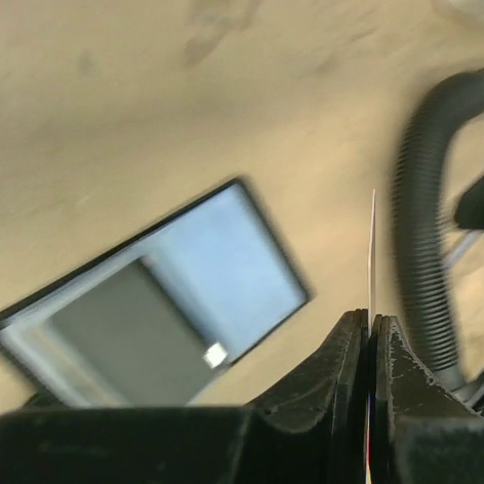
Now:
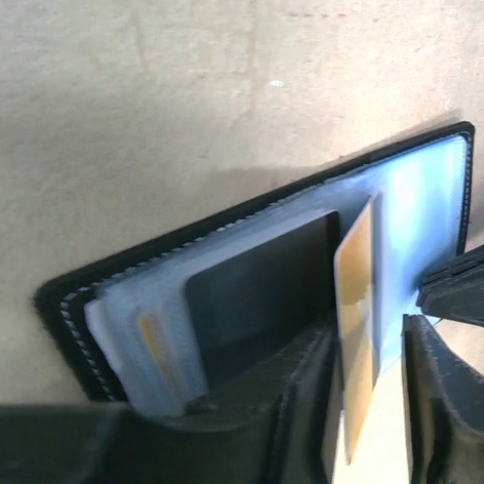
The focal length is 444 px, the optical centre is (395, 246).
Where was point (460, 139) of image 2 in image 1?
[236, 189]
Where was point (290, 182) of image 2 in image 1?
[113, 247]
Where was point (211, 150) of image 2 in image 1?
[53, 244]
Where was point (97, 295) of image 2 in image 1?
[6, 326]
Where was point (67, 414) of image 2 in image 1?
on the gripper
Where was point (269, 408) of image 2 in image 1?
on the gripper
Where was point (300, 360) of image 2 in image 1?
on the gripper
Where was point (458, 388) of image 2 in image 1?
on the gripper
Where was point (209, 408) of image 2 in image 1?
on the gripper
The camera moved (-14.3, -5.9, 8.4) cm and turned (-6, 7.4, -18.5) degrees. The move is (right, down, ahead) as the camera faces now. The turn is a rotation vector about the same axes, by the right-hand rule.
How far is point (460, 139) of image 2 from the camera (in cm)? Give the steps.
Same point in image 1: (236, 189)
Lens distortion: small
Corrected for the turn = (236, 189) rotated by (6, -7.4, 18.5) degrees = (201, 76)
Disparity in x = 201 - 460 = -259 px
Pixels from centre = 201 - 395 = -194 px
Depth = (focal length · move right - pixels from centre · move ahead) / disparity = (444 · (-14.3) - (-194) · 8.4) / (-259) = (-6349.2 - (-1629.6)) / (-259) = -4719.6 / (-259) = 18.2 cm
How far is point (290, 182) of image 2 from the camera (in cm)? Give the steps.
Same point in image 1: (113, 247)
Lens distortion: small
Corrected for the turn = (113, 247) rotated by (6, -7.4, 18.5) degrees = (44, 89)
Disparity in x = 44 - 290 = -246 px
Pixels from centre = 44 - 395 = -351 px
Depth = (focal length · move right - pixels from centre · move ahead) / disparity = (444 · (-14.3) - (-351) · 8.4) / (-246) = (-6349.2 - (-2948.4)) / (-246) = -3400.8 / (-246) = 13.8 cm
